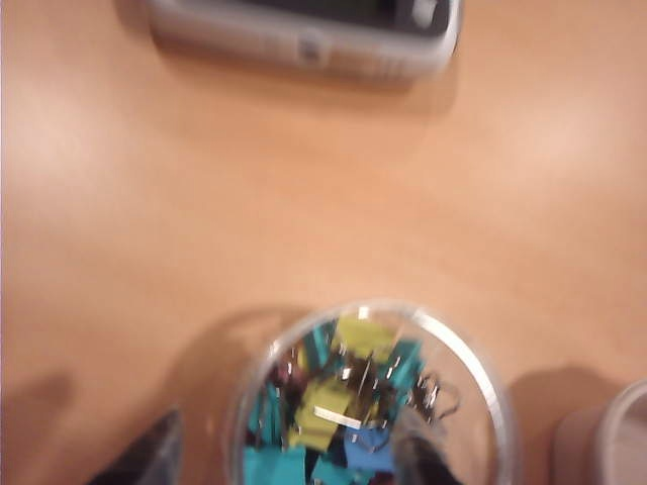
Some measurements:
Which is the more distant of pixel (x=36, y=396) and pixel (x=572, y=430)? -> Pixel (x=572, y=430)
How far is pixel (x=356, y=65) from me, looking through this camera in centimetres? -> About 25.7 centimetres
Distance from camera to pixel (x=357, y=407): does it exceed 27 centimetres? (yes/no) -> No
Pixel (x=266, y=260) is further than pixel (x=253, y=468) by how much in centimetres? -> About 5.8 centimetres
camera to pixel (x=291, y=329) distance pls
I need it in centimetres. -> About 21.8 centimetres
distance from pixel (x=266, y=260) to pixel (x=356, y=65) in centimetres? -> About 12.1 centimetres
